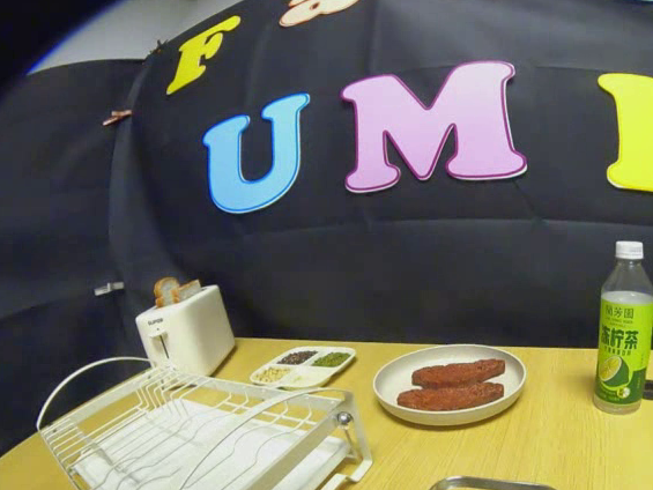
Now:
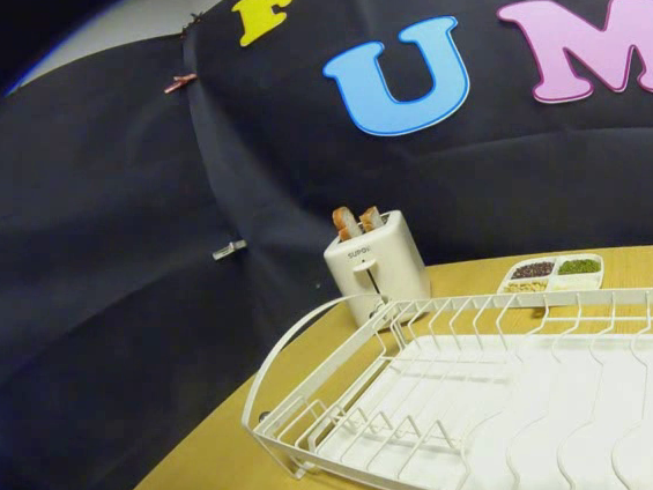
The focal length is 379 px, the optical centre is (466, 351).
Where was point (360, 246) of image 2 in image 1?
[158, 316]
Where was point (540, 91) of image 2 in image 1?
[351, 180]
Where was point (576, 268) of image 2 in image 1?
[329, 361]
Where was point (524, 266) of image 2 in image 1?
[296, 352]
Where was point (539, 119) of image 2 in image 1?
[348, 207]
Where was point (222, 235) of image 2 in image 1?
[108, 273]
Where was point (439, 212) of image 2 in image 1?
[262, 288]
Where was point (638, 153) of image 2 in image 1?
[428, 246]
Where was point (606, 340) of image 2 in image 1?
[273, 428]
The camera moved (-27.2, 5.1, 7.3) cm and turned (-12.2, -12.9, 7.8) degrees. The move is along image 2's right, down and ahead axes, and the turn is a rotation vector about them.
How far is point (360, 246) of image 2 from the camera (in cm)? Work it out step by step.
In image 1: (158, 316)
Lens distortion: too large to triangulate
Estimated depth ≈ 49.7 cm
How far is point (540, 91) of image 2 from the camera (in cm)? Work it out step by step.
In image 1: (351, 180)
Lens distortion: too large to triangulate
Estimated depth ≈ 51.6 cm
